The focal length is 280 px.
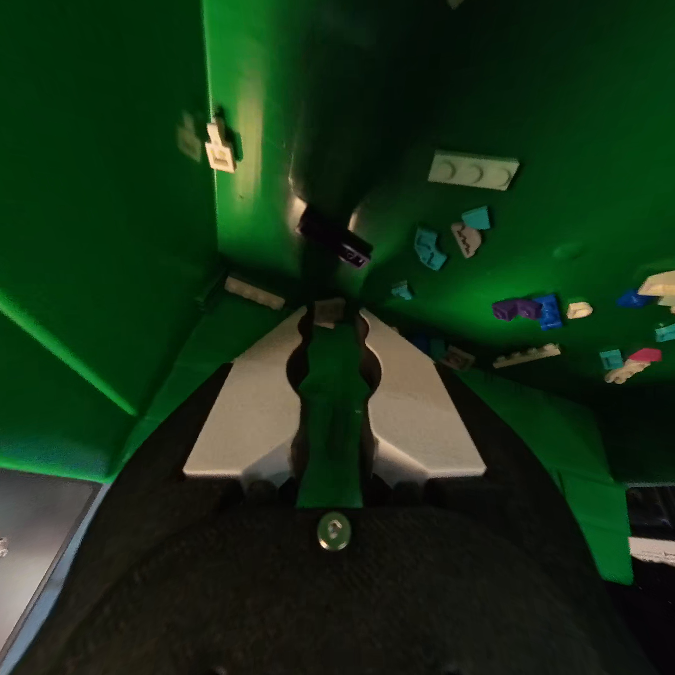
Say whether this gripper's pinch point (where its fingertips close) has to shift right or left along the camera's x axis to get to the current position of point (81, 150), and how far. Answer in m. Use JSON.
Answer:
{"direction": "left", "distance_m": 0.049}

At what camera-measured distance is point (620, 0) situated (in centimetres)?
5.7

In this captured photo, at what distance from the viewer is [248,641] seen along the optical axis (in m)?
0.039

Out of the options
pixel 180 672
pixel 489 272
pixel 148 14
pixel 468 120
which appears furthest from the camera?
pixel 489 272

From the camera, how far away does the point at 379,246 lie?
11.7cm

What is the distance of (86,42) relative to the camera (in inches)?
1.89

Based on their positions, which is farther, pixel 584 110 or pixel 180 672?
pixel 584 110

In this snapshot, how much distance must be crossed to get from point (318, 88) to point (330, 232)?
0.141 feet

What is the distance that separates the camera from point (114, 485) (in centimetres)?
6.0

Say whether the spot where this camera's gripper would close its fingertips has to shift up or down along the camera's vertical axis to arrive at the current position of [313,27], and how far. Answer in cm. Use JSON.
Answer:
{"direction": "up", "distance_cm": 5.9}

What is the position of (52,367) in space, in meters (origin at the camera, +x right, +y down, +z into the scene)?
(-0.069, 0.007, 0.068)

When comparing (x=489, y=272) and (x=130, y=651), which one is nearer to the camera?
(x=130, y=651)

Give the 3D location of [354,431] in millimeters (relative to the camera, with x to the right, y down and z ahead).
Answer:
(9, 47, 142)

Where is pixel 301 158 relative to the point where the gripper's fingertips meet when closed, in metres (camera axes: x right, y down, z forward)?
(-0.012, -0.044, -0.059)

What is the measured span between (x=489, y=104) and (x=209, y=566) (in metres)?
0.119

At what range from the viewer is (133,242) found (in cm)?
7.7

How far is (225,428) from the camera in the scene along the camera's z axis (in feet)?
0.239

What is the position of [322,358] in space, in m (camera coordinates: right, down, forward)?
(-0.008, 0.011, 0.152)

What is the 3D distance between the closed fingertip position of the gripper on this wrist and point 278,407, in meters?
0.083

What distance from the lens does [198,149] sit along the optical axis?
0.089 m

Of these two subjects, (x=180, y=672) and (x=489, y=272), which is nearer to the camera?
(x=180, y=672)

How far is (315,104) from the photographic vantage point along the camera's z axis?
81 millimetres

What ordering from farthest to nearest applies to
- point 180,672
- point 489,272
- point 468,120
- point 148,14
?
point 489,272 > point 468,120 > point 148,14 > point 180,672

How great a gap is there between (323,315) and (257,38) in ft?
0.339

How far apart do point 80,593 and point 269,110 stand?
11.7 cm

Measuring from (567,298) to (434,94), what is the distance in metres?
0.101

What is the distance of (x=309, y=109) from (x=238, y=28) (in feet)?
0.075
